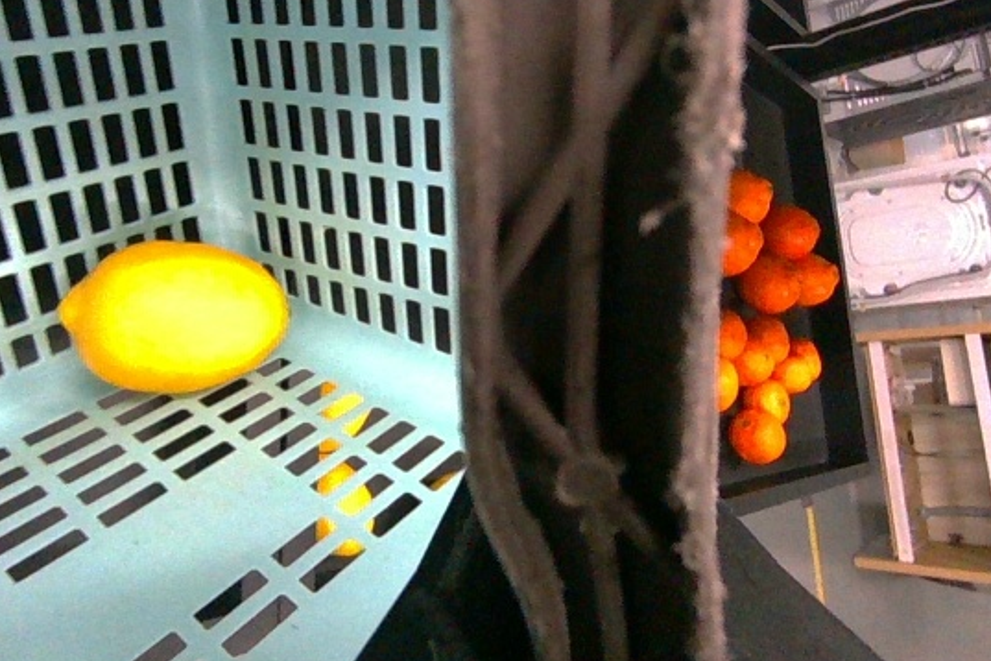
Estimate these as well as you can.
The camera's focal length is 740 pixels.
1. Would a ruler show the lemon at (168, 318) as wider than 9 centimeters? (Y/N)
N.
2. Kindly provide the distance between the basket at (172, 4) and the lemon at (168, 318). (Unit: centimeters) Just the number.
13
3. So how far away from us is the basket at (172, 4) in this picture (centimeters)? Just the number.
31
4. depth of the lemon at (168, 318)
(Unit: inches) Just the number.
11
